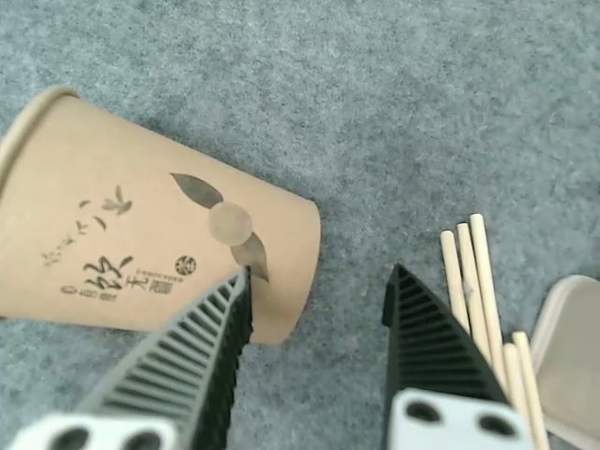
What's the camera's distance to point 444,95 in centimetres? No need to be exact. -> 22 centimeters
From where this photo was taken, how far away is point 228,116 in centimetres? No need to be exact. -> 20 centimeters
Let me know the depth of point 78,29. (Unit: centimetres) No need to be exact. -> 19 centimeters
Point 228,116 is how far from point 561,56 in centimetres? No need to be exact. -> 19 centimeters
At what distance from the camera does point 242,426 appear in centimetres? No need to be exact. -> 17 centimeters
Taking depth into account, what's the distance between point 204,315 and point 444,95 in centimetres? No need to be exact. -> 18 centimeters
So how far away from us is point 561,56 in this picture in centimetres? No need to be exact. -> 24 centimeters
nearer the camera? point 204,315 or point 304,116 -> point 204,315
